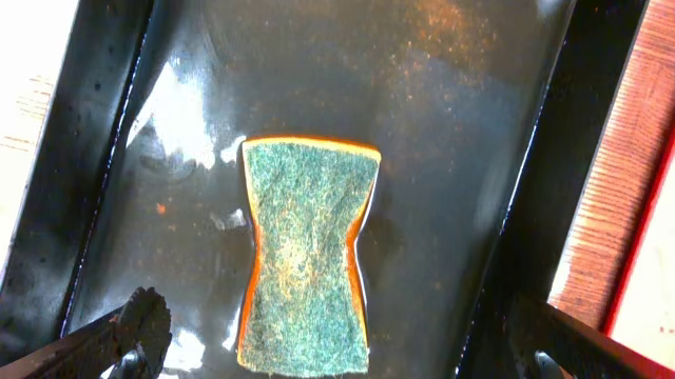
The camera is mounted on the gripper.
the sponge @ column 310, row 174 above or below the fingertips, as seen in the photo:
above
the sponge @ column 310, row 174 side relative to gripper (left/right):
left
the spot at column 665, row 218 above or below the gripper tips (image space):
above
